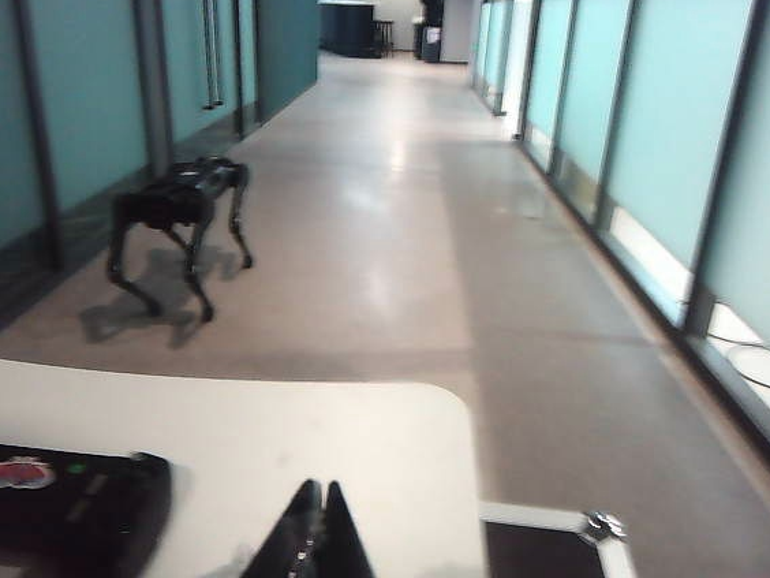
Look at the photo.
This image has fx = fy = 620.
sideways and vertical correction to aim the gripper at the remote control at (x=43, y=502)? (Unit: m) Roughly is fine.
Answer: left 0.23 m; down 0.29 m
Along the approach direction, how far must the gripper still advance to reach the remote control at (x=43, y=502)? (Unit: m) Roughly is fine.
Answer: approx. 0.21 m
